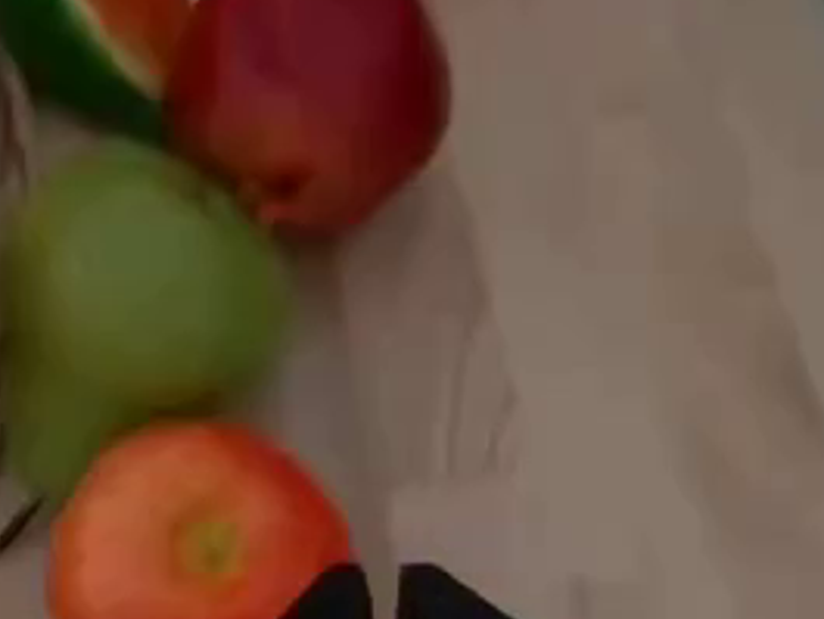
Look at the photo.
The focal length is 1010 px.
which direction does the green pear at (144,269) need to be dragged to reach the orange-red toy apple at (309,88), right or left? Right.
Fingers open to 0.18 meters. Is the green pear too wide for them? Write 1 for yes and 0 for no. 0
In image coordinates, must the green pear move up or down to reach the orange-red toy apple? Up.
